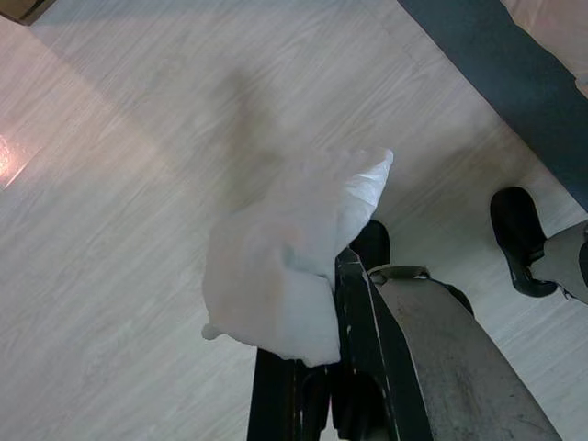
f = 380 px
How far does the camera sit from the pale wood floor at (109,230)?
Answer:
66.8 cm
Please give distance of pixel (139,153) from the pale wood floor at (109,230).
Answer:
14.9 cm
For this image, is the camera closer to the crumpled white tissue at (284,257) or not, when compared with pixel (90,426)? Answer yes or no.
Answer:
Yes
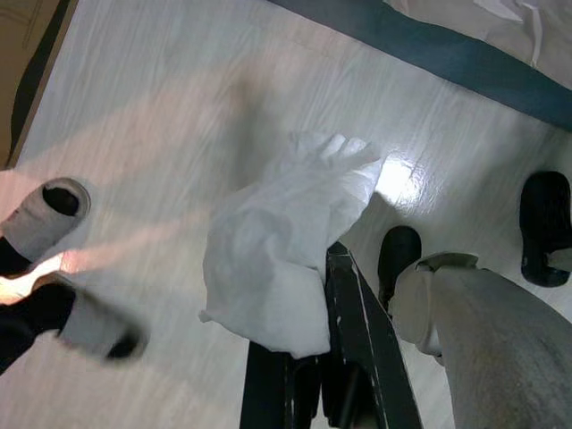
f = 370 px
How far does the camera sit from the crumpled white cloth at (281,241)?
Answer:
7.7 cm
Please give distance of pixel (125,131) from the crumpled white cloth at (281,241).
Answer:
69.8 cm
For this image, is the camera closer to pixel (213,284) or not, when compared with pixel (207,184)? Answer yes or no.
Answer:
Yes
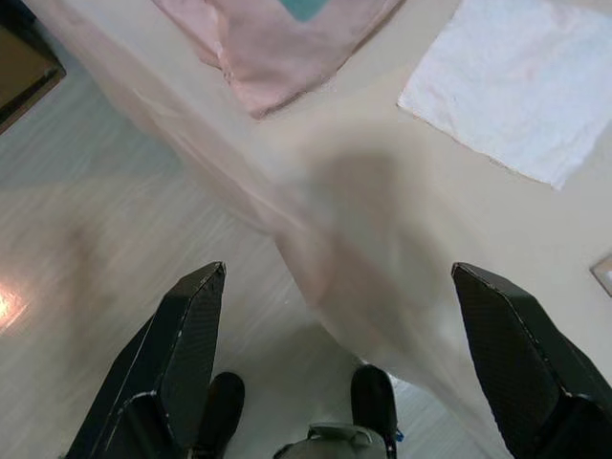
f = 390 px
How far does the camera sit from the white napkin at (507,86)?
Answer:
20.2 cm
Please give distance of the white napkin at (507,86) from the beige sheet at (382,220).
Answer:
9.7 cm
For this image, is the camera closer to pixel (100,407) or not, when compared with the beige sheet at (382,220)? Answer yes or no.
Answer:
Yes
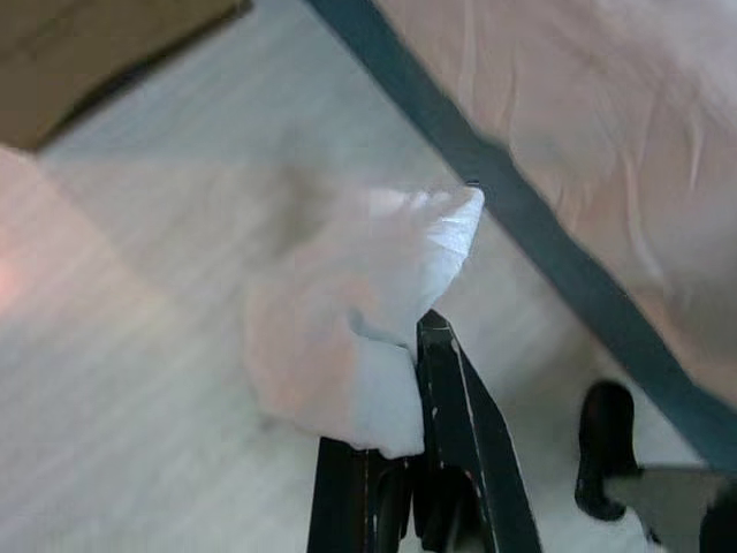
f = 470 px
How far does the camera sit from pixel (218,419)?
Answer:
66.5 cm
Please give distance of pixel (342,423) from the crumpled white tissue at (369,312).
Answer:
1.8 cm
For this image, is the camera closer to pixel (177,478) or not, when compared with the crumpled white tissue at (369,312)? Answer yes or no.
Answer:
No
